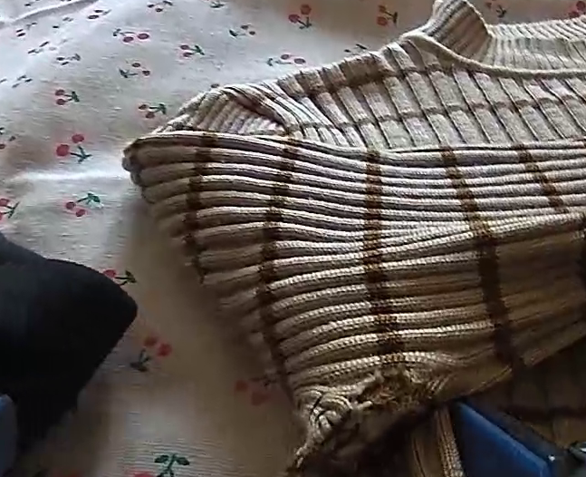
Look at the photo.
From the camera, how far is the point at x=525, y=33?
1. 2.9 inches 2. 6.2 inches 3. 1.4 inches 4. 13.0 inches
4
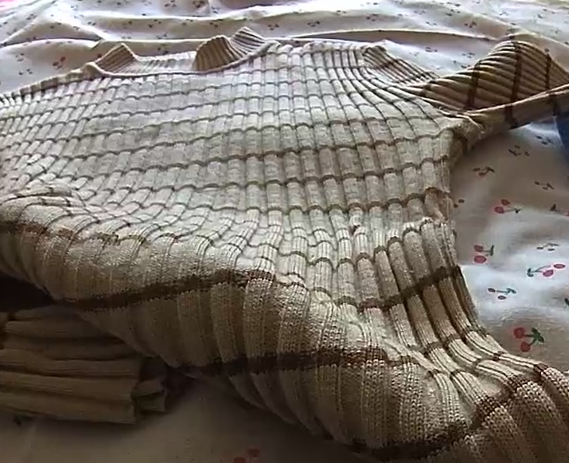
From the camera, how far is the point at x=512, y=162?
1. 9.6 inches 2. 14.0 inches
2
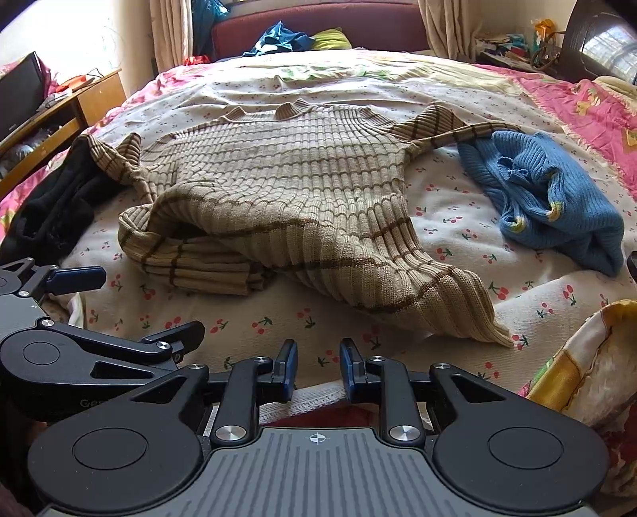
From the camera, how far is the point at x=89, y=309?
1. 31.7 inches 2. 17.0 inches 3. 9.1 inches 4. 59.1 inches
3
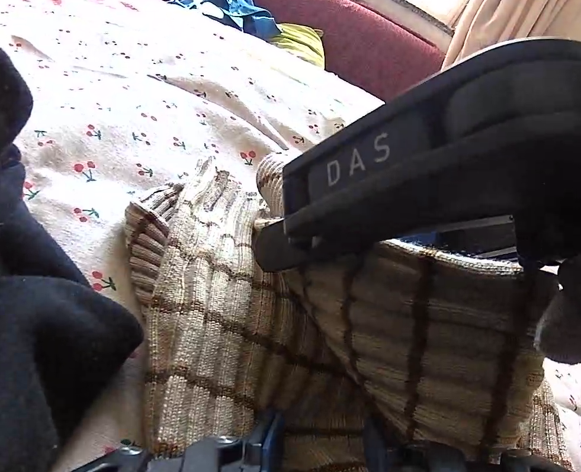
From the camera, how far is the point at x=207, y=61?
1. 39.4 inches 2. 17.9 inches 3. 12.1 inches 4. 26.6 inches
2
